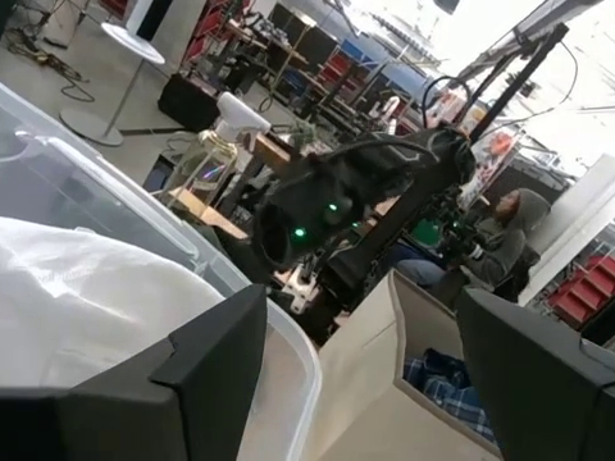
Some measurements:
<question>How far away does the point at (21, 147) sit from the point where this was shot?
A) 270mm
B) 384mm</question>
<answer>A) 270mm</answer>
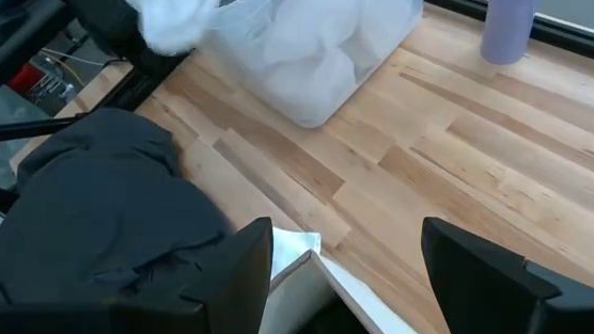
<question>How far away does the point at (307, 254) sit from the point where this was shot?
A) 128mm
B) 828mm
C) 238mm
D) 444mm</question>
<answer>C) 238mm</answer>
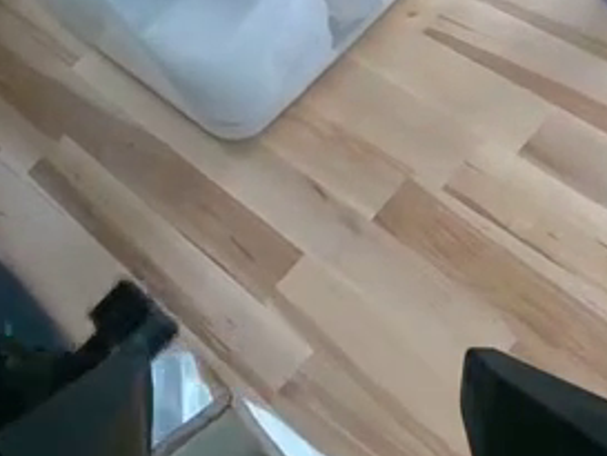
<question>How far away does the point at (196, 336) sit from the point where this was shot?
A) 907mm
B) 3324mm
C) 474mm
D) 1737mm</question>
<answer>C) 474mm</answer>
